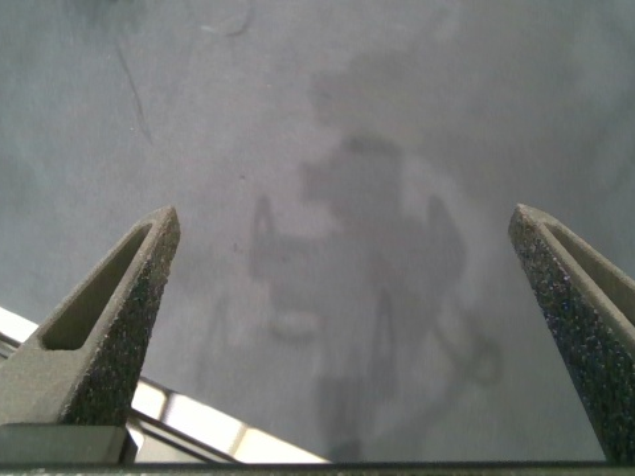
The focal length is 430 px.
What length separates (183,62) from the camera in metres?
0.25

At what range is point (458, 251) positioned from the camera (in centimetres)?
26.2

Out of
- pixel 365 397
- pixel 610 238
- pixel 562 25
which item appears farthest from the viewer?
pixel 365 397

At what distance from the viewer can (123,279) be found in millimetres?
94

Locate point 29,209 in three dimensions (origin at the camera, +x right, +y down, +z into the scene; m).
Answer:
(-0.195, -0.019, 0.283)

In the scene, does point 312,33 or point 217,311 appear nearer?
point 312,33

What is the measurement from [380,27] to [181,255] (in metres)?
0.18

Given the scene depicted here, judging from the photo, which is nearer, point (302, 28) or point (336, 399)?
point (302, 28)

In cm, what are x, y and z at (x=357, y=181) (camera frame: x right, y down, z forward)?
(2.4, -3.4, 25.9)

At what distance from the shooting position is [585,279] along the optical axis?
9.4 centimetres

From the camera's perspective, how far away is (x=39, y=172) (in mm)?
276

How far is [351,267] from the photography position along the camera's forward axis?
270mm

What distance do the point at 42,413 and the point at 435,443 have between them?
281 millimetres

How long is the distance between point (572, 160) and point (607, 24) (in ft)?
0.23

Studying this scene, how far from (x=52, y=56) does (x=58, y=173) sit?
0.239 feet

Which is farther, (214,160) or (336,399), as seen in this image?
(336,399)

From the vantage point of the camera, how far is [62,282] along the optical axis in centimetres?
29.1

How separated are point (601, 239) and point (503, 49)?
123 millimetres

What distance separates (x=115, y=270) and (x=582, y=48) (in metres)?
0.26

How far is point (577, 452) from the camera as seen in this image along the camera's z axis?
0.926 ft

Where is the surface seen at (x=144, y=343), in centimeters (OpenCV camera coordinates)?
(-4.1, 2.5, 10.0)

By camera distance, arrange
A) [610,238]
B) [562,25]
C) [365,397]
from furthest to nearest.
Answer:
1. [365,397]
2. [610,238]
3. [562,25]

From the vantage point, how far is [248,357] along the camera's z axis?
29.0 centimetres
